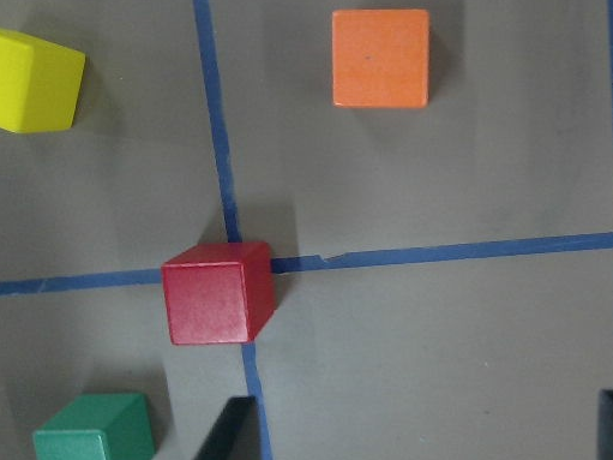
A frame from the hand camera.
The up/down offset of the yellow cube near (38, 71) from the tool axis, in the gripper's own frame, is 11.4 cm up.
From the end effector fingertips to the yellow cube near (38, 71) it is 28.2 cm.
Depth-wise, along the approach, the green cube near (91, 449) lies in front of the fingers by 16.5 cm.
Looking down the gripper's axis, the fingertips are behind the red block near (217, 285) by 15.2 cm.
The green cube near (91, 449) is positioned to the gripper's left.
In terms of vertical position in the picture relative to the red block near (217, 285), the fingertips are further down.
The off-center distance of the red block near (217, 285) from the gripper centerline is 10.5 cm to the left.
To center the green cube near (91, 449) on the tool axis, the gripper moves 18.9 cm to the left and 11.0 cm down.
